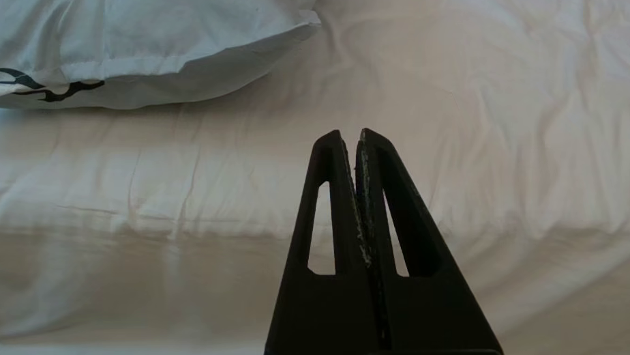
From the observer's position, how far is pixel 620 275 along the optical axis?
383 mm

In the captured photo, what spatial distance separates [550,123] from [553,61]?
4.23 inches

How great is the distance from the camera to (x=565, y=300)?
40.3 cm

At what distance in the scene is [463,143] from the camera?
39.0 centimetres

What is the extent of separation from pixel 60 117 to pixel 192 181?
15.7 cm

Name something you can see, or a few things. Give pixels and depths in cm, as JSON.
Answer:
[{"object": "bed", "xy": [498, 117], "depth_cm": 40.7}, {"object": "pillow", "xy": [144, 9], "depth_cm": 31.9}]

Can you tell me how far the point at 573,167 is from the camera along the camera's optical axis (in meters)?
0.373

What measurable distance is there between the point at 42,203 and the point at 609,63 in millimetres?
584

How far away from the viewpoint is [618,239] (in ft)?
1.190

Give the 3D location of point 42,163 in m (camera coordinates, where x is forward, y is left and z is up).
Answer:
(0.406, 0.251, 0.013)

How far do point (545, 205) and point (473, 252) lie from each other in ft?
0.230

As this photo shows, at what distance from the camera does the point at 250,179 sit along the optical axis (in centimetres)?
38.6

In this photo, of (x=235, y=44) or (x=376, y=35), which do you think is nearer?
(x=235, y=44)

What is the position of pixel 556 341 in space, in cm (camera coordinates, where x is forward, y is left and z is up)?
(45.5, -25.0, -17.0)

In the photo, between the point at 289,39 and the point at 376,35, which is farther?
the point at 376,35

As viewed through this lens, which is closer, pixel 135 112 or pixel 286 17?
pixel 286 17

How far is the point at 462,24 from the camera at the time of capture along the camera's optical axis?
0.533m

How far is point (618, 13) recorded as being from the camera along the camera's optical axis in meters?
0.550
